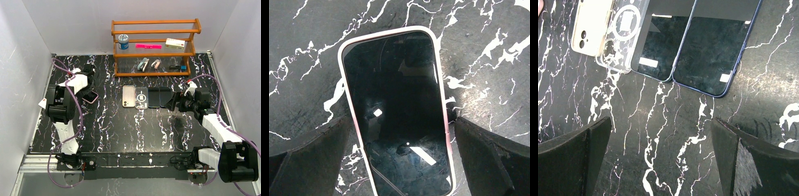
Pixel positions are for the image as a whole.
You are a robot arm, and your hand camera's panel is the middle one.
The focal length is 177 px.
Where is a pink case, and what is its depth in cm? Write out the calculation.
Pixel: (398, 106)
Endpoints: (353, 120), (446, 109)
Size in pixels = √((446 - 353)² + (120 - 109)²) = 94 px
Physical size ≈ 7.8 cm
Depth = focal length × physical size / size in pixels = 177 × 7.8 / 94 = 14.7 cm
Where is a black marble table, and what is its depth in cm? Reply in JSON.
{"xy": [520, 61], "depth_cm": 13.8}
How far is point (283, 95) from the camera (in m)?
0.15
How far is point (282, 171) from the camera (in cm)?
6.8
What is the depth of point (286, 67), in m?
0.15
